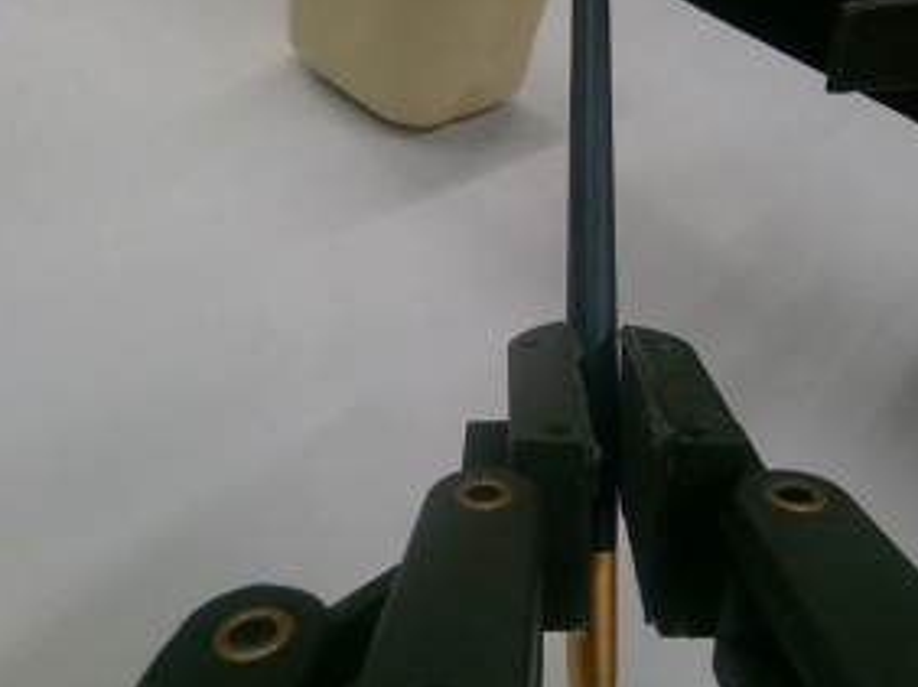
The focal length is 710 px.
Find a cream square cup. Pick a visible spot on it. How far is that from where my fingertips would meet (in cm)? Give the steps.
Where the fingertips would meet: at (587, 393), depth ≈ 11.2 cm
Cream square cup: at (424, 43), depth ≈ 25.7 cm
Ahead = object depth − fingertip depth = 25.7 − 11.2 = 14.5 cm
Right of the fingertips ≈ -4.6 cm
Down from the fingertips ≈ -12.5 cm
Distance = √(ahead² + right² + down²) = √(14.5² + (-4.6)² + (-12.5)²) = 19.7 cm
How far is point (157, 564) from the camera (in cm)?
15.4
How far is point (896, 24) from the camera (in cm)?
19.4
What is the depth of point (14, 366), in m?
0.176
